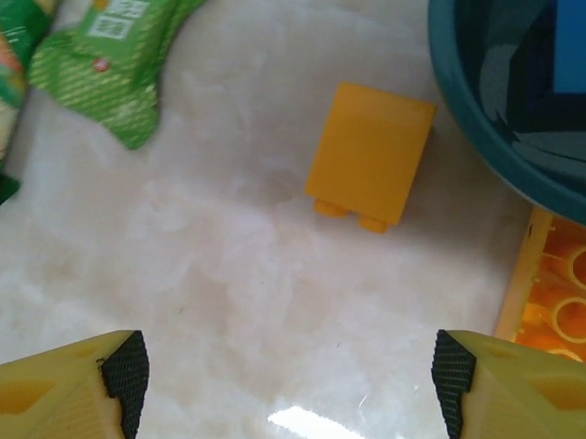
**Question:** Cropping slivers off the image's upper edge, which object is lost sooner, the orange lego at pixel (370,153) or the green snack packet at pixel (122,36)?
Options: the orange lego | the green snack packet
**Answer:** the green snack packet

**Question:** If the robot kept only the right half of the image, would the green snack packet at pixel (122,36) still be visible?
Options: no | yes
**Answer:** no

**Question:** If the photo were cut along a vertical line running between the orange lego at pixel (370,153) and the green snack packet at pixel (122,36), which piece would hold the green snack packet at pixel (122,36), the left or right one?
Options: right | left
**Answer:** left

